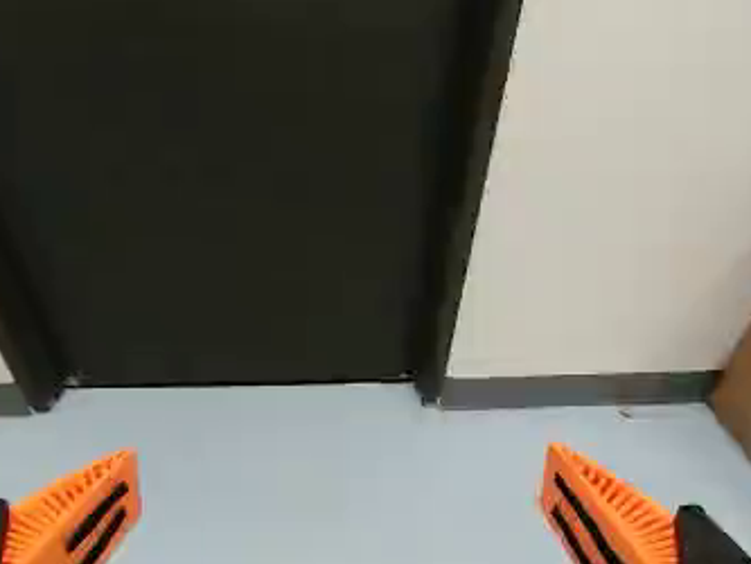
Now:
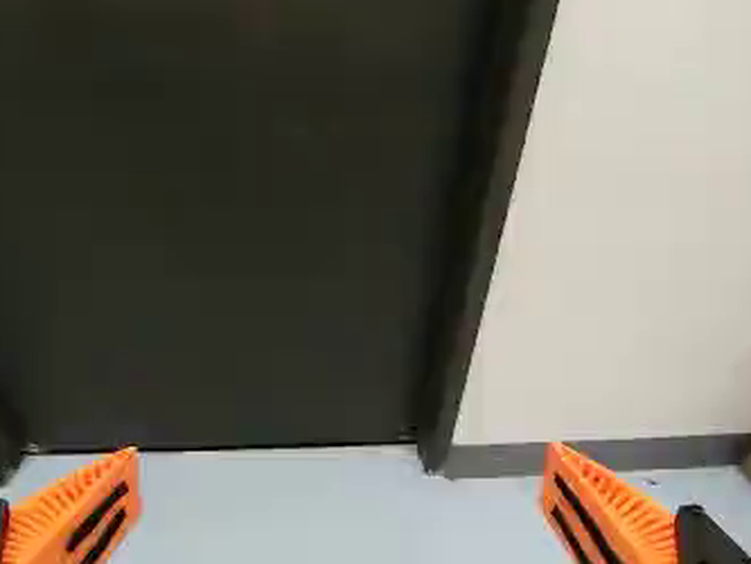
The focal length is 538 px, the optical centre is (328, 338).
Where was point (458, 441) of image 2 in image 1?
[452, 373]
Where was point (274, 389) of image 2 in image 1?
[288, 327]
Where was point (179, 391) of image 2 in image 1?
[204, 328]
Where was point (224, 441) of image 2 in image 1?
[243, 377]
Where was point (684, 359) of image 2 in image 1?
[653, 298]
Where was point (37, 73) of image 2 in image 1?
[95, 34]
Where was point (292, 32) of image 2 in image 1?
[309, 0]
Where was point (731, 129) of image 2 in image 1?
[683, 84]
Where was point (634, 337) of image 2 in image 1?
[608, 276]
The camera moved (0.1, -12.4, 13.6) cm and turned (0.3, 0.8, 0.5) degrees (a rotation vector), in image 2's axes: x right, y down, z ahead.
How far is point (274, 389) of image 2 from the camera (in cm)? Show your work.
In image 1: (288, 327)
Lens distortion: small
Corrected for the turn = (288, 327) rotated by (-0.3, -0.8, -0.5) degrees = (280, 330)
Parallax in y = 330 - 389 = -59 px
Pixels from centre = 330 - 338 = -8 px
Depth = (focal length * move down - pixels from centre * move ahead) / parallax = (538 * (-12.4) - (-8) * 13.6) / (-59) = (-6671.2 - (-108.8)) / (-59) = -6562.4 / (-59) = 111.2 cm
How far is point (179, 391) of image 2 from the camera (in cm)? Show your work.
In image 1: (204, 328)
Lens distortion: small
Corrected for the turn = (204, 328) rotated by (-0.3, -0.8, -0.5) degrees = (196, 332)
Parallax in y = 332 - 391 = -59 px
Pixels from centre = 332 - 338 = -6 px
Depth = (focal length * move down - pixels from centre * move ahead) / parallax = (538 * (-12.4) - (-6) * 13.6) / (-59) = (-6671.2 - (-81.6)) / (-59) = -6589.6 / (-59) = 111.7 cm
